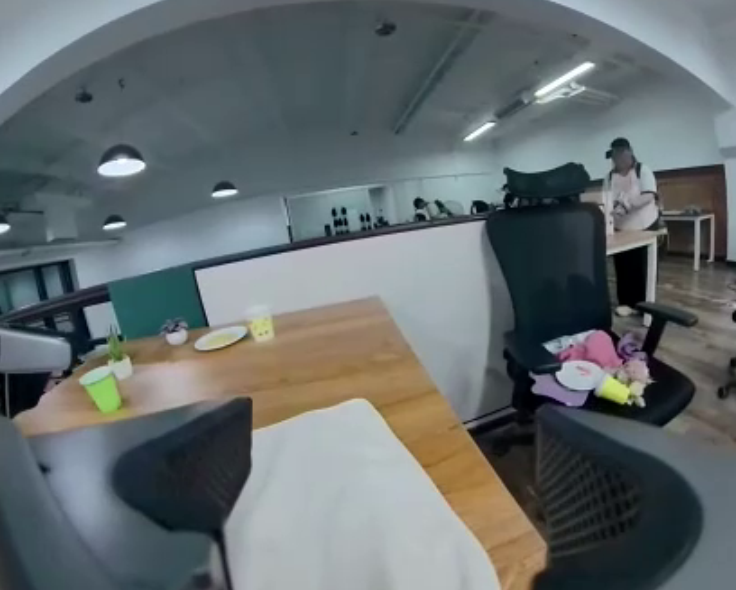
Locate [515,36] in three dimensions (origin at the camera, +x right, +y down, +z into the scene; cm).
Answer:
(186.7, -336.3, 235.0)

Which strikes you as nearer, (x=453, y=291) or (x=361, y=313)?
(x=361, y=313)

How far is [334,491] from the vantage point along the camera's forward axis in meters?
0.252

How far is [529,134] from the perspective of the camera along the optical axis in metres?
4.472

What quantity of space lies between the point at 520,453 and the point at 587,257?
876 mm

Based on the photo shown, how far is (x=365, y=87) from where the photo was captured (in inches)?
146.01

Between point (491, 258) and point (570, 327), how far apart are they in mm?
411

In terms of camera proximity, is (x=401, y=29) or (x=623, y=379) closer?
(x=623, y=379)

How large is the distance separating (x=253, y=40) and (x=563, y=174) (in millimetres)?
3488

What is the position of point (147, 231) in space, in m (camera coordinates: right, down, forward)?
(-4.801, -1.264, 4.972)

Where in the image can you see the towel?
(343,540)

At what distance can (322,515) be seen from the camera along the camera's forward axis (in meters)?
0.227

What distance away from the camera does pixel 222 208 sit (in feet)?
16.893

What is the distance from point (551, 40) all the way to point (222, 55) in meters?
4.247

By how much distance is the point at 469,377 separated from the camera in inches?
43.35

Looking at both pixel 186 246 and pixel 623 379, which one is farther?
pixel 186 246

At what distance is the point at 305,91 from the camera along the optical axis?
359.2 centimetres

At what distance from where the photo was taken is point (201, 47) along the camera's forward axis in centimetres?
209.2
